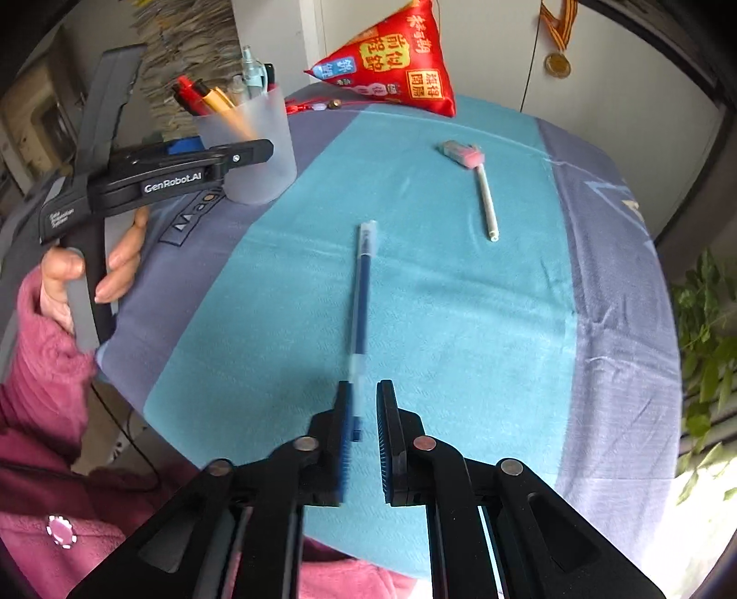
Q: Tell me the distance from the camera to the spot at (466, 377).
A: Estimated at 14.7 cm.
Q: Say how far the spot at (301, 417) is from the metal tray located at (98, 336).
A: No metal tray in view, so I can't say.
